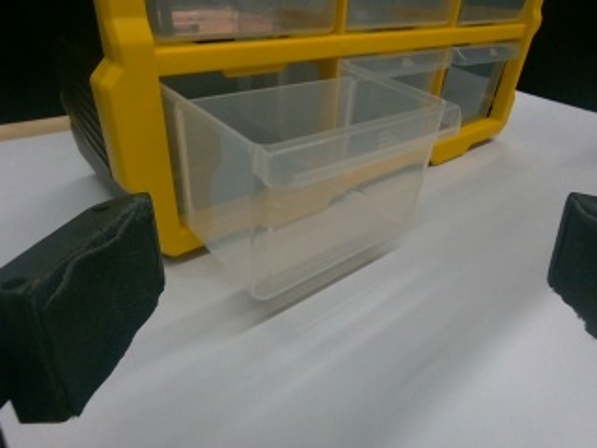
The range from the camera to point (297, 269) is 20.6 cm.
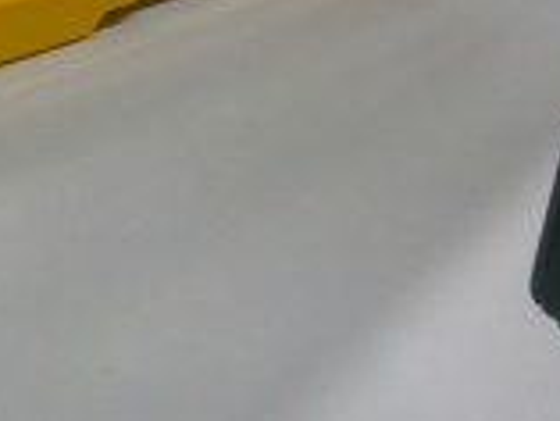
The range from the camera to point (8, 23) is 24.2 cm.
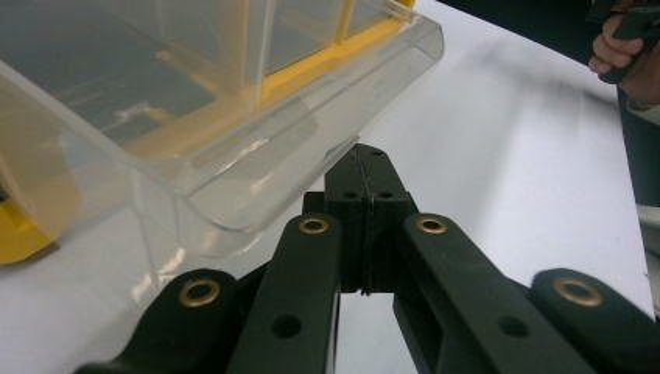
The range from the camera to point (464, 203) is 22.1 cm.
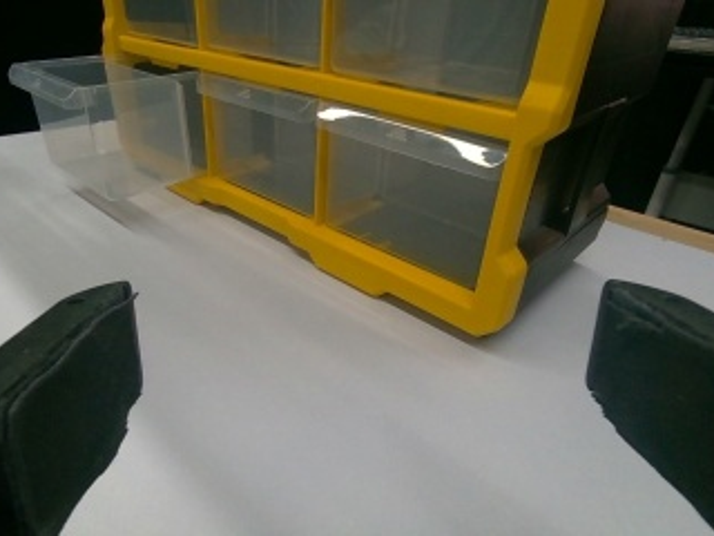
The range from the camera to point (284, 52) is 29.2 cm.
